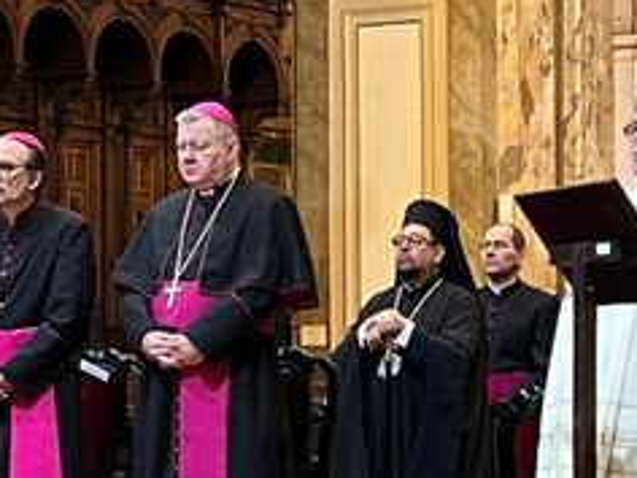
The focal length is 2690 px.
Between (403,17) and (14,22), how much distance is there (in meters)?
5.62

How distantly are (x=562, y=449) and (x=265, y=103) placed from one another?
29.1 feet

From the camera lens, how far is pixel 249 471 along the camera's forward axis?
25.3 feet

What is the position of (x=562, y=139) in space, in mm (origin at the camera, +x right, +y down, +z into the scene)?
(1676, -685, 18443)

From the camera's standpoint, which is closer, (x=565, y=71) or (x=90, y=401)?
(x=90, y=401)

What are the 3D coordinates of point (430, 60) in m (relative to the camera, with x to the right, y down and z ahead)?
(0.76, -1.20, 18.19)

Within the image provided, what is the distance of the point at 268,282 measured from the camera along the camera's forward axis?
25.5ft

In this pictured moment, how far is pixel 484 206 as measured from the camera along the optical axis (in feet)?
59.2

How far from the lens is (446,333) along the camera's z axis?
29.6 feet

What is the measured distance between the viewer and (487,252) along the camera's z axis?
979 centimetres

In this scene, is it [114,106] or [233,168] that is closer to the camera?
[233,168]

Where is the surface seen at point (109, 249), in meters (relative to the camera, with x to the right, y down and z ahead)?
(-1.09, 0.06, 14.06)

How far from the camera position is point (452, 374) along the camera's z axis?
8933mm

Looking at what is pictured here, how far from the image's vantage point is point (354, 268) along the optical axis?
17999 mm

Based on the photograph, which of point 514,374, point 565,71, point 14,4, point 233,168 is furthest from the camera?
point 565,71

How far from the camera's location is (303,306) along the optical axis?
7.92 m

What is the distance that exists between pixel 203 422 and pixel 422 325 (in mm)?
1515

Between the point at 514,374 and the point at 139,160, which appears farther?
the point at 139,160

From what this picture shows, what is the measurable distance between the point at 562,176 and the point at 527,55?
901mm

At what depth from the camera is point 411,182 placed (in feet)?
59.3

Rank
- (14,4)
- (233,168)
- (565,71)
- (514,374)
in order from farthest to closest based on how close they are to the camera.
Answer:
(565,71)
(14,4)
(514,374)
(233,168)

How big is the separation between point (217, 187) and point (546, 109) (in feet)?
34.5

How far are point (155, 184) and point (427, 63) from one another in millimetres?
4158
